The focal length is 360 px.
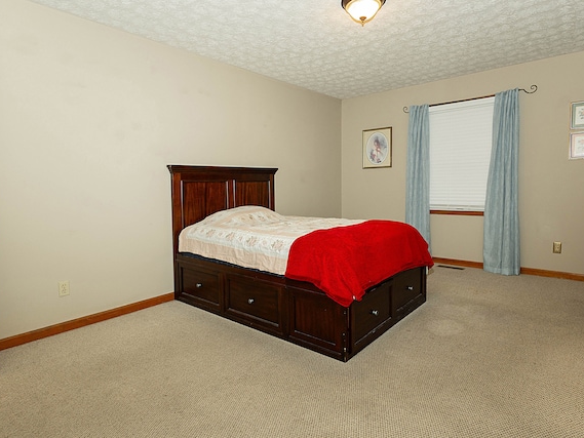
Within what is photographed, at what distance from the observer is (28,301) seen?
271 centimetres

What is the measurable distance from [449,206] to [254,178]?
278 cm

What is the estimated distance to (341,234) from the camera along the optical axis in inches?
105

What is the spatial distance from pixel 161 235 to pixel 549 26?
161 inches

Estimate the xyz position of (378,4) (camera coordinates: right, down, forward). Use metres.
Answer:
(0.62, -1.54, 2.62)

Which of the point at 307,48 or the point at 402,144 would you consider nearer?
the point at 307,48

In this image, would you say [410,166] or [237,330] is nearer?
[237,330]

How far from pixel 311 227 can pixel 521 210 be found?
3003mm

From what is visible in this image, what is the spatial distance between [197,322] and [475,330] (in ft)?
7.31

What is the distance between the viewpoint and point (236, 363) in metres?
2.36

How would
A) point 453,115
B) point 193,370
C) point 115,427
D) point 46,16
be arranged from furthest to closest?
point 453,115 > point 46,16 > point 193,370 > point 115,427

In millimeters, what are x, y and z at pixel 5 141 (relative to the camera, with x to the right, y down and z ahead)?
(-2035, -554, 2554)

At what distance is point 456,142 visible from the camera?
5.01 meters

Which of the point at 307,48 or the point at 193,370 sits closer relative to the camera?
the point at 193,370

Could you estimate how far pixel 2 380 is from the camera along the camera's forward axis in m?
2.15

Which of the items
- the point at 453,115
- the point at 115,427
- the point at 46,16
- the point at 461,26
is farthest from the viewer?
the point at 453,115

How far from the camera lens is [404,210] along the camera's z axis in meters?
5.50

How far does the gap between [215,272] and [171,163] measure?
123cm

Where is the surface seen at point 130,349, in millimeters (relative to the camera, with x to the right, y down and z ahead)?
(-1147, 927, 2572)

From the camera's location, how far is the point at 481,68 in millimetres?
4510

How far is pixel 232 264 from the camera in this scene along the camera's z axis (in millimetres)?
3067

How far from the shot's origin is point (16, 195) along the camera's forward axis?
8.62 feet

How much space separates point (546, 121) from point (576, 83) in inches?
18.1
